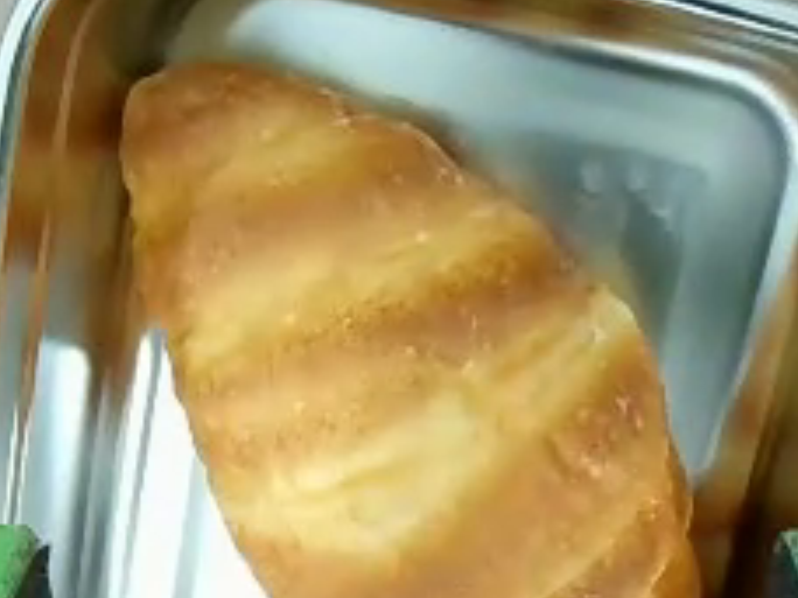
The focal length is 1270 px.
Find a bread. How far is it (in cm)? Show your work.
Location: (425, 403)
Edges: (222, 507), (650, 354)
Size in pixels = sqrt((650 - 222)^2 + (507 - 354)^2) = 455 px
True size: about 6.6 cm
Distance from the camera = focal length * true size / size in pixels = 1270 * 6.6 / 455 = 18.4 cm
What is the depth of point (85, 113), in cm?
18.0
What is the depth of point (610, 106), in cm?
19.9
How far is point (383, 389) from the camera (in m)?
0.17
